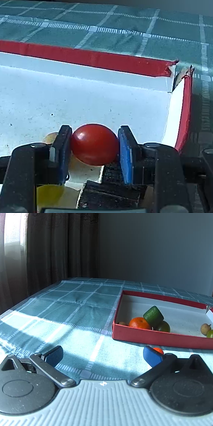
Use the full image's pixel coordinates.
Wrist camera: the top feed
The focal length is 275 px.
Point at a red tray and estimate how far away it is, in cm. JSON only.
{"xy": [60, 53], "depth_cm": 31.9}
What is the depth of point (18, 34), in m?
0.449
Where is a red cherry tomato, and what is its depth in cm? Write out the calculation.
Pixel: (94, 144)
Opposite edges: (94, 123), (94, 166)
Span in pixels = 166 - 123 = 43 px
Real span ≈ 2.0 cm
Distance from the camera = focal length * real span / span in pixels = 275 * 2.0 / 43 = 12.8 cm
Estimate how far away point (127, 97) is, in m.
0.285
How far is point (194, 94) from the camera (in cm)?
28.8
